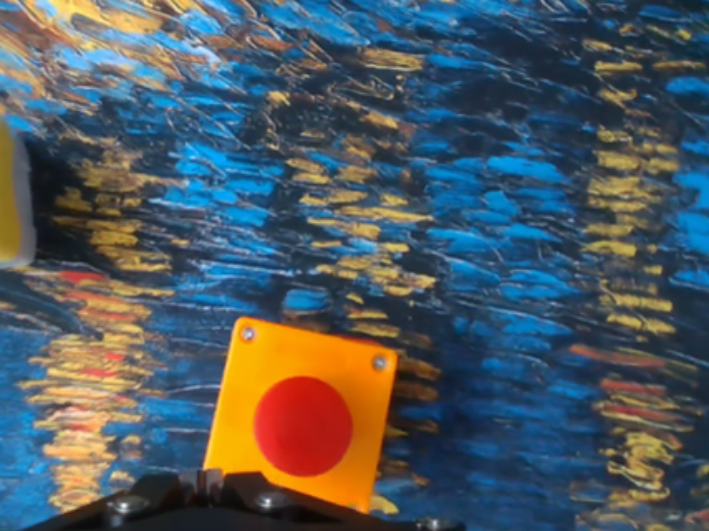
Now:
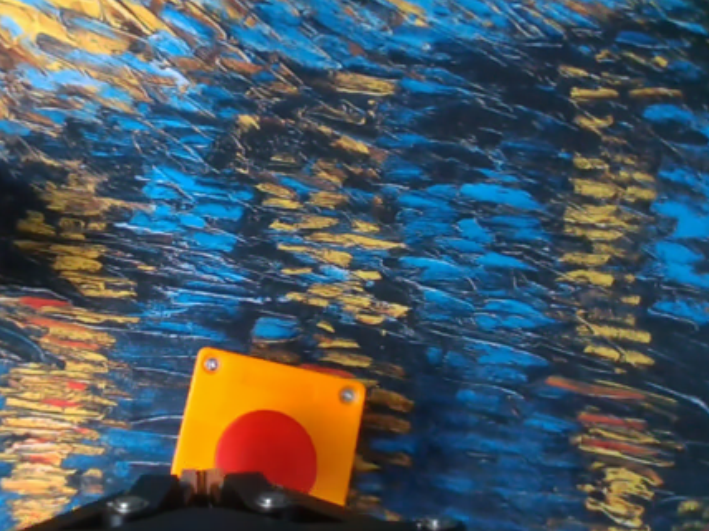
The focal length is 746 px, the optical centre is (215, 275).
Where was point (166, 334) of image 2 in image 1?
[200, 307]
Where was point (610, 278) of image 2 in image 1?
[633, 249]
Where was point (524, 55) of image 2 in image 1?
[549, 30]
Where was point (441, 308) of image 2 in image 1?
[468, 279]
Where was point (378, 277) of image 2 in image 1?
[406, 249]
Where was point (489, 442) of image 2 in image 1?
[514, 408]
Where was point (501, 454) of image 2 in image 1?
[525, 420]
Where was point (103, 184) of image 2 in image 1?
[138, 161]
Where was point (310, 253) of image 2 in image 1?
[340, 227]
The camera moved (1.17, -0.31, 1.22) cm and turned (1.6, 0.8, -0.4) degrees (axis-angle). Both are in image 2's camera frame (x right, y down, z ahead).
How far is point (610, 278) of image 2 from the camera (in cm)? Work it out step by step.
Match in image 1: (633, 249)
Lens distortion: small
Corrected for the turn = (633, 249) rotated by (-1.6, -0.8, 0.4) degrees = (619, 273)
Disparity in x = 619 − 610 = 9 px, too small to triangulate
Estimated depth ≈ 37.7 cm
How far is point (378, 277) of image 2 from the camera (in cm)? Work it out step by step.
Match in image 1: (406, 249)
Lens distortion: small
Corrected for the turn = (406, 249) rotated by (-1.6, -0.8, 0.4) degrees = (395, 271)
Disparity in x = 395 − 378 = 17 px
Pixels from centre = 395 − 215 = 180 px
Depth = (focal length × move right − pixels from centre × move ahead) ÷ disparity = (746 × 1.17 − 180 × 1.22) ÷ 17 = (872.82 − 219.6) ÷ 17 = 653.22 ÷ 17 = 38.4 cm
